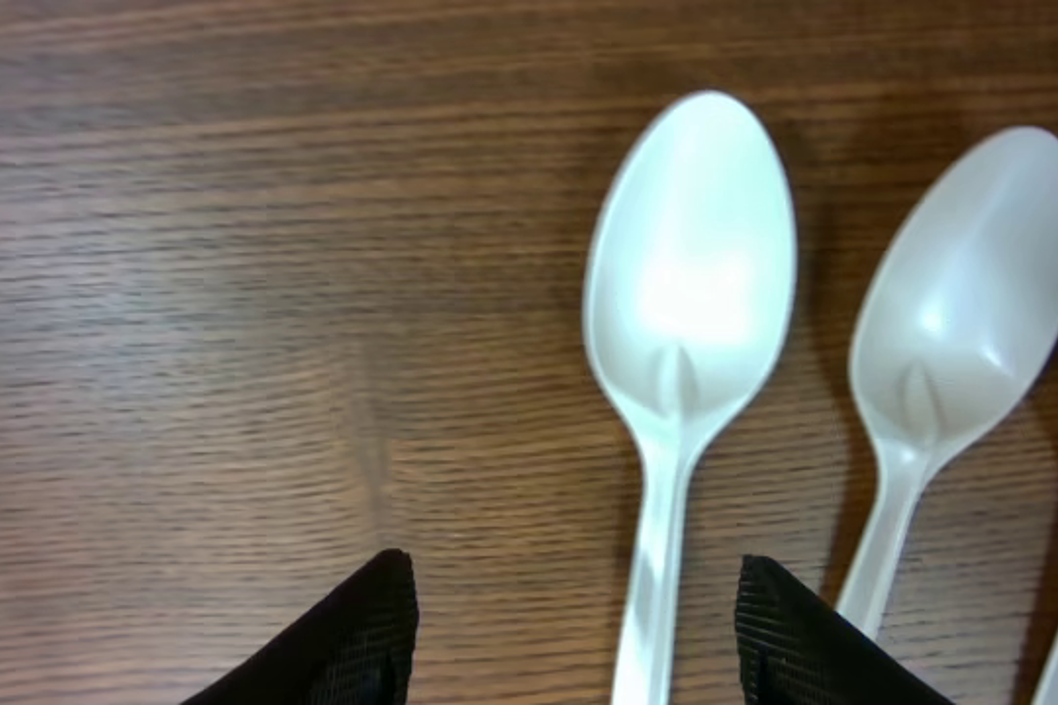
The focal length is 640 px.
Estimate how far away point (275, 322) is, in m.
0.127
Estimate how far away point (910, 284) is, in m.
0.118
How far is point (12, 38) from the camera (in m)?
0.119
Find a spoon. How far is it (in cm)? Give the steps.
Position in the image: (968, 294)
Endpoints: (859, 324), (1006, 413)
Apparent size = sqrt((1006 - 859)**2 + (413 - 324)**2) = 172 px
True size ~ 3.4 cm
Depth = focal length * true size / apparent size = 640 * 3.4 / 172 = 12.7 cm
